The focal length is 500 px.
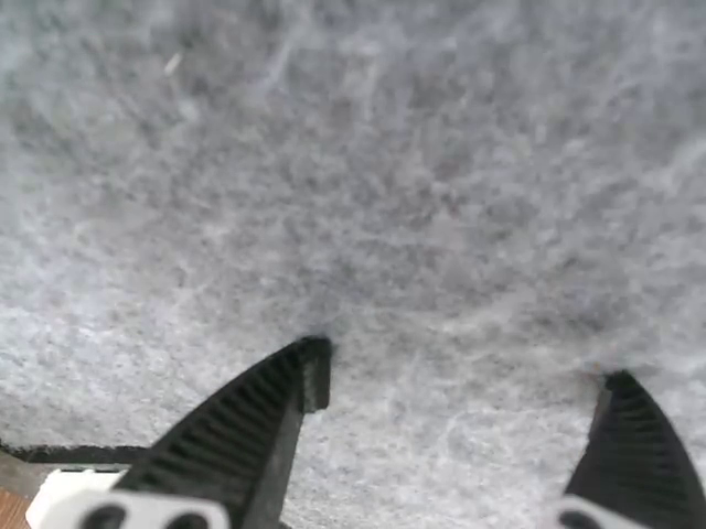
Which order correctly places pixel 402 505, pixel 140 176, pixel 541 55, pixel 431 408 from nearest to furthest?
pixel 541 55, pixel 140 176, pixel 431 408, pixel 402 505

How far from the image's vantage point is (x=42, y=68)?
2.83 inches

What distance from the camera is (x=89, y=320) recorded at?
0.114 meters

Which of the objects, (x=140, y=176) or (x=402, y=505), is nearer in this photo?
(x=140, y=176)

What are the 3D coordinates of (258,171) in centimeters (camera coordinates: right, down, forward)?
(-1.6, -1.5, 7.8)

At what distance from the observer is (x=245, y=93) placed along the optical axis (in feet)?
0.228

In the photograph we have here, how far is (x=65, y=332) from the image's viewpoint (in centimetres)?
11.9

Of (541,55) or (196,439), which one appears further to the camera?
(196,439)

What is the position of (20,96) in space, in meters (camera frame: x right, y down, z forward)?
(-0.052, -0.026, 0.076)

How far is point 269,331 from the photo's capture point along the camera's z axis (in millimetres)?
105

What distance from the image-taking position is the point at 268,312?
10.1 cm

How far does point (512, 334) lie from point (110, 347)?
0.093m

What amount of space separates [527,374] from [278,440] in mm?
51

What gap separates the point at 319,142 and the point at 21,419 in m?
0.149

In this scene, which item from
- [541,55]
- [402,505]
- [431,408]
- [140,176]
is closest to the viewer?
[541,55]

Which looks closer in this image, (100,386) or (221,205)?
(221,205)

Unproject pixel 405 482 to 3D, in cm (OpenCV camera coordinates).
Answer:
(1.2, 6.2, 14.3)

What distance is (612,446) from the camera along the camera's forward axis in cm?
8.4

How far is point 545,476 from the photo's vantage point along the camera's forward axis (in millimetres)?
128

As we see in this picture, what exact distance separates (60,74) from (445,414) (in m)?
0.099

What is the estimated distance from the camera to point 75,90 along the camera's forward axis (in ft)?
0.241

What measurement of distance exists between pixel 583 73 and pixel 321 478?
0.431ft
